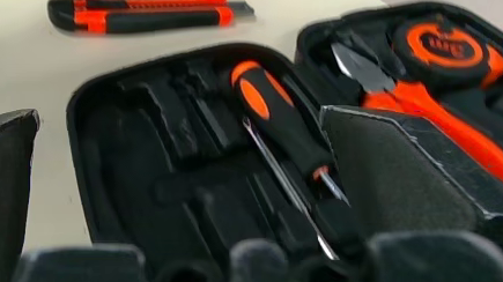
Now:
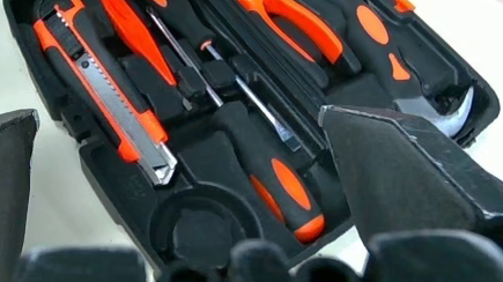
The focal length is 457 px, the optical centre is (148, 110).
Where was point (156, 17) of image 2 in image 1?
[254, 132]
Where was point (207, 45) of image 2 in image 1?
[322, 173]
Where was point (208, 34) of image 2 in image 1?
[324, 157]
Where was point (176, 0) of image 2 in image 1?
[281, 110]
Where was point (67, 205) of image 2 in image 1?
out of view
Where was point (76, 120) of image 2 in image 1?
hidden
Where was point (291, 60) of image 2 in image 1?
hidden
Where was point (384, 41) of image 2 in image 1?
out of view
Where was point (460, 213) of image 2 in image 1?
on the gripper
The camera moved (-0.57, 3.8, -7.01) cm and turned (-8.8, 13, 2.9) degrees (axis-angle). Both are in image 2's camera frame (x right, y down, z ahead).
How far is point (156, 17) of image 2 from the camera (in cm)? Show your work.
In image 1: (254, 132)
Lens distortion: small
With the camera's turn undone = (254, 132) rotated by (8.8, -13, -2.9) degrees = (148, 59)
Disparity in y = 59 - 17 = 42 px
Pixels from centre = 59 - 110 = -51 px
Depth = (focal length × move down - pixels from centre × move ahead) / disparity = (457 × 3.8 - (-51) × (-7.01)) / 42 = (1736.6 - 357.51) / 42 = 1379.09 / 42 = 32.8 cm
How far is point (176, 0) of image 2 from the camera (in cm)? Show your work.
In image 1: (281, 110)
Lens distortion: small
With the camera's turn undone = (281, 110) rotated by (8.8, -13, -2.9) degrees = (173, 36)
Disparity in y = 36 - 0 = 36 px
Pixels from centre = 36 - 110 = -74 px
Depth = (focal length × move down - pixels from centre × move ahead) / disparity = (457 × 3.8 - (-74) × (-7.01)) / 36 = (1736.6 - 518.74) / 36 = 1217.86 / 36 = 33.8 cm
